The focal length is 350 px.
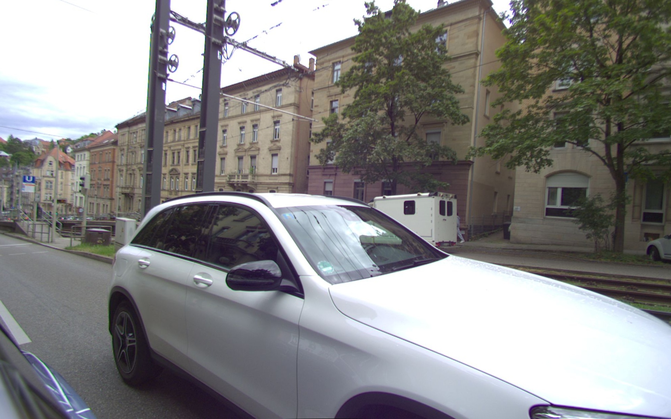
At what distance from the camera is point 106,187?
229 ft

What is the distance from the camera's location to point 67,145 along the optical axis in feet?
59.5

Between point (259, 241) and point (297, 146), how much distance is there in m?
31.0

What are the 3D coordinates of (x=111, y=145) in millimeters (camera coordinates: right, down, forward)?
(-43249, -12021, 68961)

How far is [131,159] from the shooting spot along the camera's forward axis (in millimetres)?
61978

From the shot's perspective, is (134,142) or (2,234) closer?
(2,234)

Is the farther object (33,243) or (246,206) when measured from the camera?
(33,243)

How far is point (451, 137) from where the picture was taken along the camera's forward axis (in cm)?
2333

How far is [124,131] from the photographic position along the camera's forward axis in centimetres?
6396

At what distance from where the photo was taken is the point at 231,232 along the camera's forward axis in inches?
151

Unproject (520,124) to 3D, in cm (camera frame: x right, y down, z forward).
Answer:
(796, -344, 1460)

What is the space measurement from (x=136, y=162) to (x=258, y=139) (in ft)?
111

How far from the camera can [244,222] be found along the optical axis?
3.37 m

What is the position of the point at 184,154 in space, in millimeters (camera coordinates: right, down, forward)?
(-20143, -7236, 48198)

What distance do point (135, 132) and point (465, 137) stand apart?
58.2 meters

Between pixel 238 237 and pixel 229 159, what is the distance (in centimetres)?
3920

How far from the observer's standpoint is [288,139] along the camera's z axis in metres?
34.2

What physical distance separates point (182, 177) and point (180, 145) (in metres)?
4.57

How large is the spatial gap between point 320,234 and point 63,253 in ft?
47.9

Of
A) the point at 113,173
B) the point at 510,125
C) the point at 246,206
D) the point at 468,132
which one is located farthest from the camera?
the point at 113,173

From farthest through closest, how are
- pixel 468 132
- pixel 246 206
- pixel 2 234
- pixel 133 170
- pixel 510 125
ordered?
pixel 133 170 > pixel 2 234 > pixel 468 132 > pixel 510 125 > pixel 246 206

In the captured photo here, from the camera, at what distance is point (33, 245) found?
18.1 meters

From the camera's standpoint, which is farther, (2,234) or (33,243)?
(2,234)
